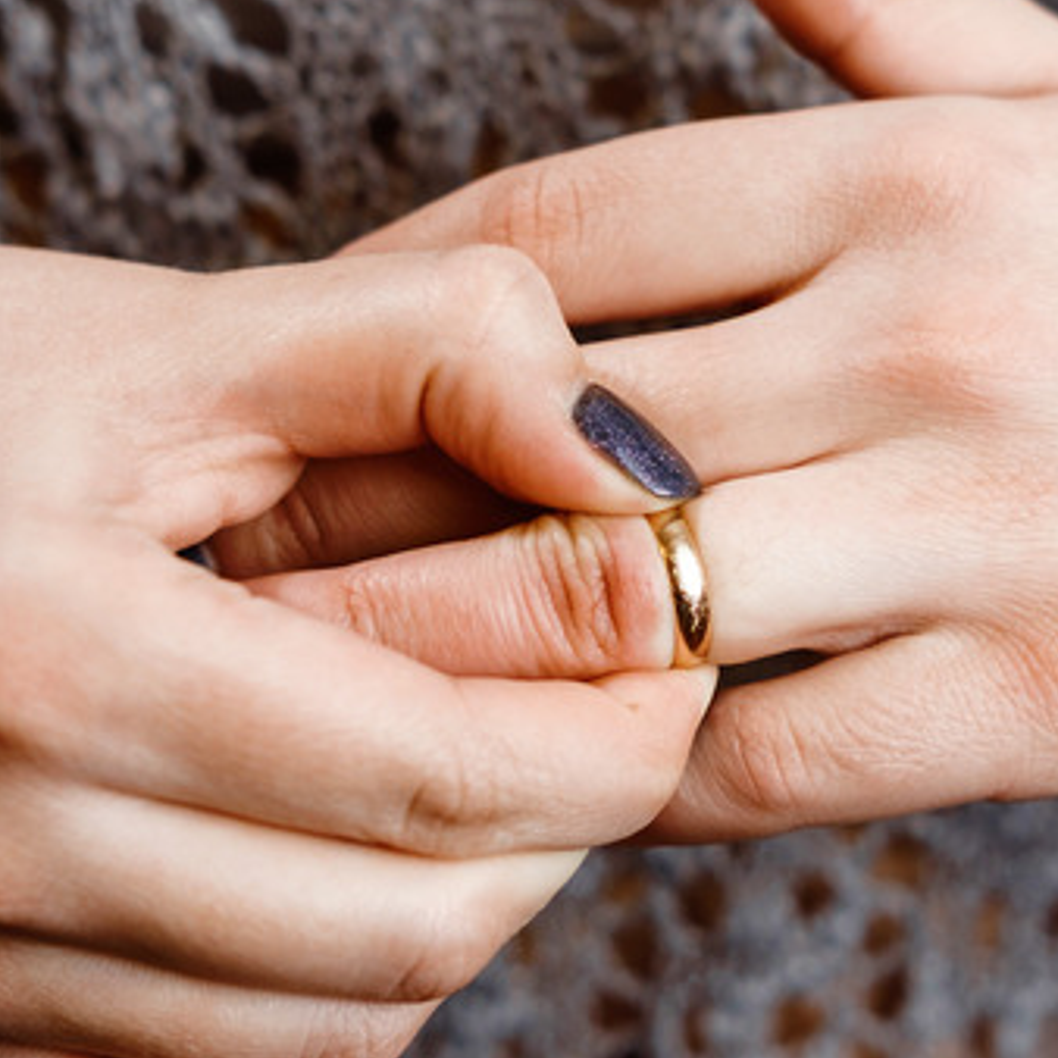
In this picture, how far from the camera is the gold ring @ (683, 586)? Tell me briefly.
The depth of the gold ring @ (683, 586) is 0.196 m.
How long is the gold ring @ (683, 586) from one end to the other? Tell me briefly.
In the real world, the longest dimension of the gold ring @ (683, 586) is about 0.018 m.
